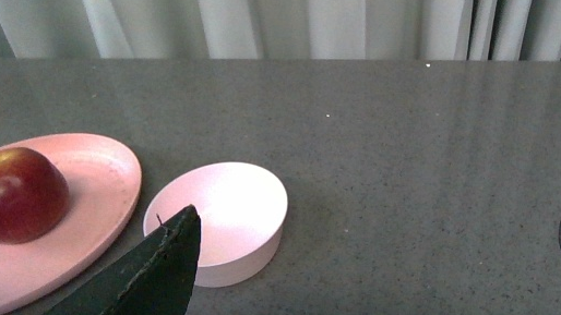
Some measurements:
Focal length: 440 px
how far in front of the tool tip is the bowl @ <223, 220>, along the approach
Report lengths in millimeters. Roughly 237 mm.
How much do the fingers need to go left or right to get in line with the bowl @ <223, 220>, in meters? 0.125 m left.
